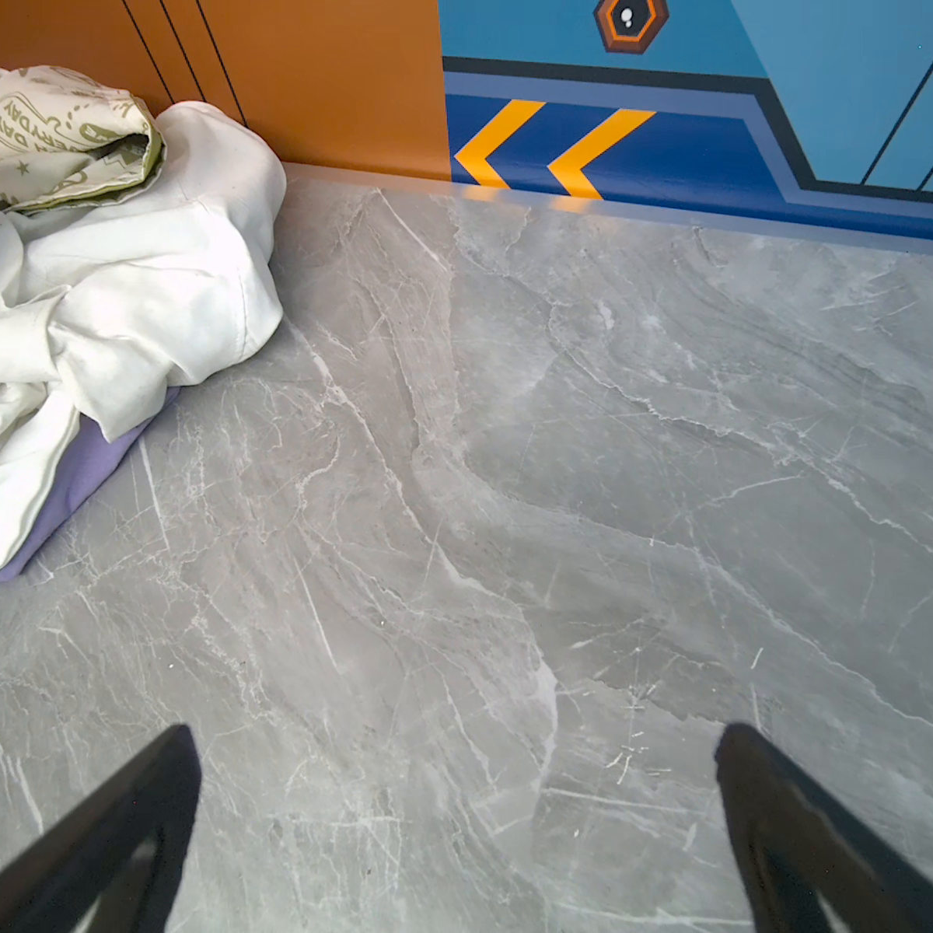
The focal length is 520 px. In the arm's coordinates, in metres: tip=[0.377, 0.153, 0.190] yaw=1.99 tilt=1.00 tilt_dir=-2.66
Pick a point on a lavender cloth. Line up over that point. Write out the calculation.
Lavender cloth: pixel (93, 455)
Spot straight below the gripper: (487, 767)
Offset right in the image ≈ -0.239 m
Offset up in the image ≈ 0.160 m
Image right, in the arm's axes = (cos(yaw), sin(yaw)) = (cos(1.99), sin(1.99)) = (-0.407, 0.913)
Image up, in the arm's axes = (-sin(yaw), cos(yaw)) = (-0.913, -0.407)
Move = offset right · image right + offset up · image up = -0.239 · (-0.407, 0.913) + 0.160 · (-0.913, -0.407) = (-0.049, -0.283) m
Goal = tip + move = (0.377, 0.153) + (-0.049, -0.283) = (0.328, -0.130) m
Length of the move = √((-0.049)² + (-0.283)²) = 0.287 m
Already lined up (within 0.02 m)? 0.287 ≥ 0.02, so no
